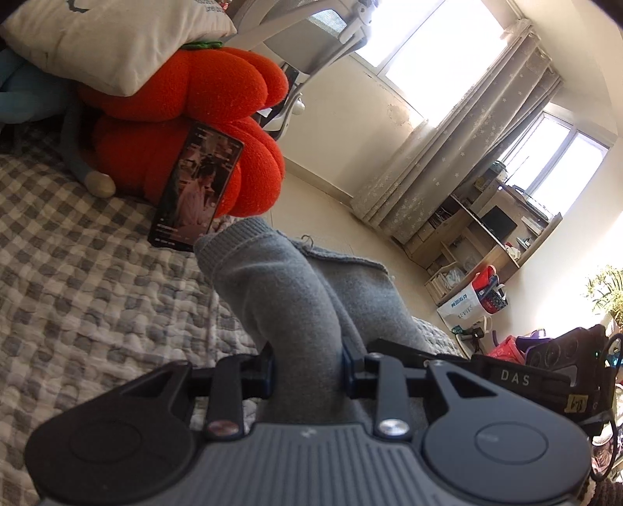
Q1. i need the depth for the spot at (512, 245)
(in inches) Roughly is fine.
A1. 79 inches

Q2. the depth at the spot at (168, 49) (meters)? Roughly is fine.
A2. 0.25 meters

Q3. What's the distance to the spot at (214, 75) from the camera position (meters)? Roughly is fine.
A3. 0.30 meters

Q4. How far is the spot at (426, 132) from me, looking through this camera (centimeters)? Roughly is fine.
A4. 192 centimeters

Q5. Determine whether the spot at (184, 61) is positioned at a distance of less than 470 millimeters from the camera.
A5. Yes

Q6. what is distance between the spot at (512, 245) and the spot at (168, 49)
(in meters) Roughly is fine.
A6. 2.59 meters

